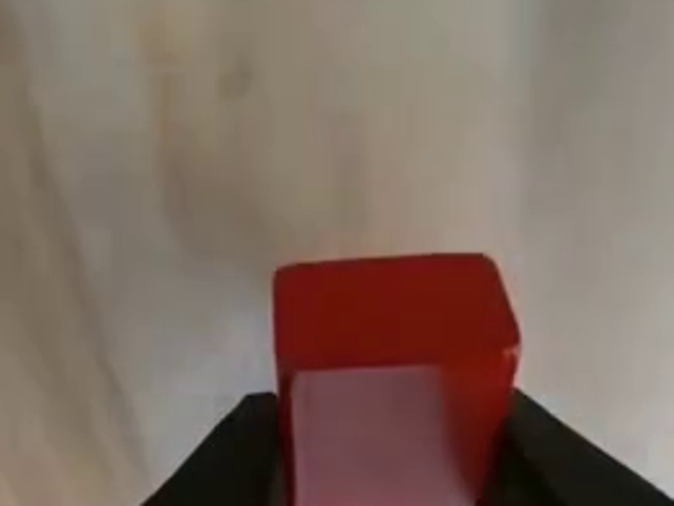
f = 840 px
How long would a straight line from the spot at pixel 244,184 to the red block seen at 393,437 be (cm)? 3.9
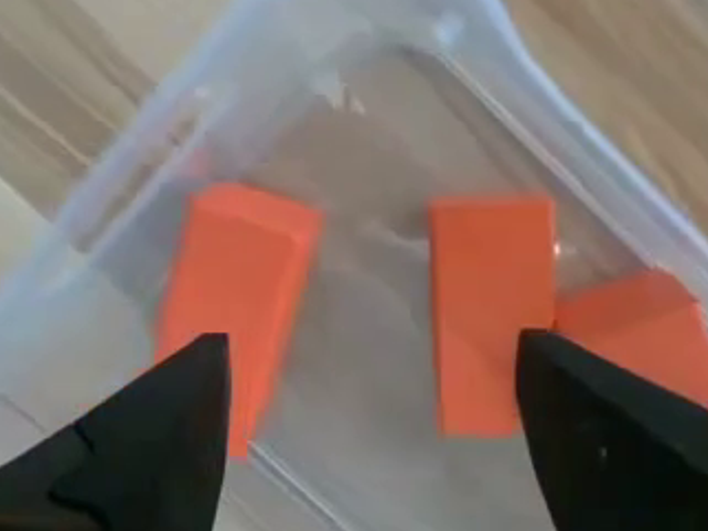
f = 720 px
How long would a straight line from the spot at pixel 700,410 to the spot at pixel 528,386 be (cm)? 2.6
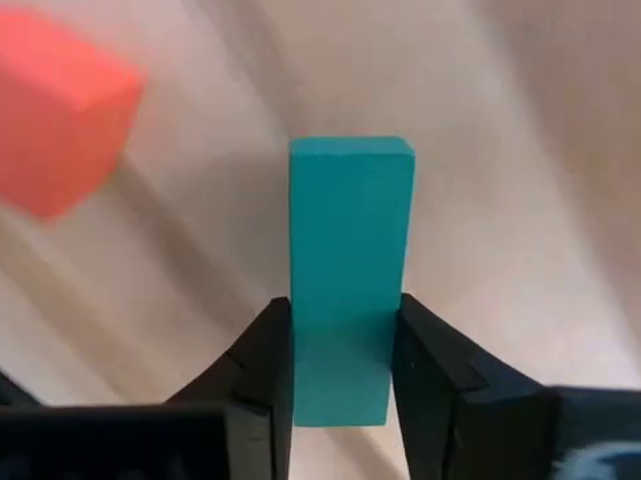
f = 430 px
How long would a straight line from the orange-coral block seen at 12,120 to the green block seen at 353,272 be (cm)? 6.9
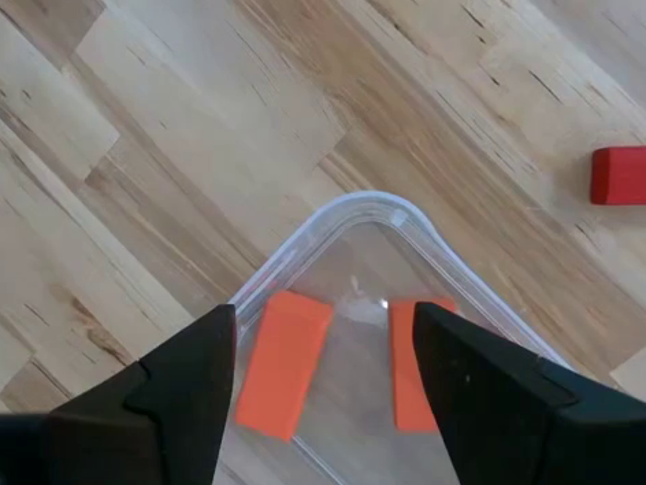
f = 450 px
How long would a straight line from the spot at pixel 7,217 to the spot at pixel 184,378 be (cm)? 23.9
